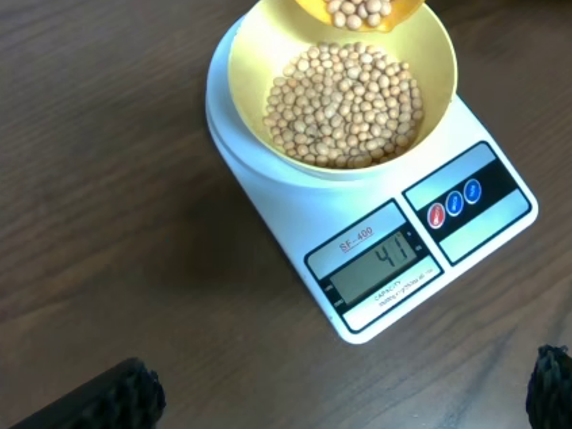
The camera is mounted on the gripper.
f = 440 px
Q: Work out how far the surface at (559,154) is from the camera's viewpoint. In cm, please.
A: 28.8 centimetres, roughly.
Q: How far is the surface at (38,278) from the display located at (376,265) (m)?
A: It comes to 0.215 metres.
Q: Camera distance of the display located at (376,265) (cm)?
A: 26.1 centimetres from the camera.
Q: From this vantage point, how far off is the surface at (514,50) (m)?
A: That's 0.316 metres.
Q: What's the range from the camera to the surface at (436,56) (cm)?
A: It's 23.8 centimetres away.
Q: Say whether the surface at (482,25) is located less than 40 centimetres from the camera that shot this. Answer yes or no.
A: yes
